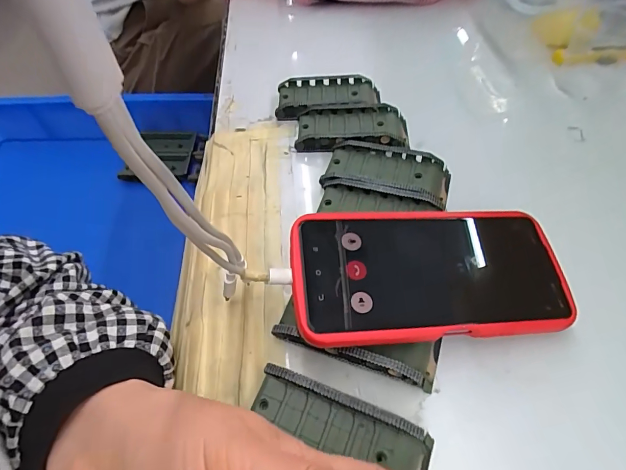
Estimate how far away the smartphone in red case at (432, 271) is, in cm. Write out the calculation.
Opposite edges: (291, 282), (560, 265)
Real size ≈ 16.4 cm
Size in pixels = sqrt((560 - 291)^2 + (282 - 265)^2) = 270 px
Focal length ≈ 400 px
Depth = focal length * real size / size in pixels = 400 * 16.4 / 270 = 24.3 cm
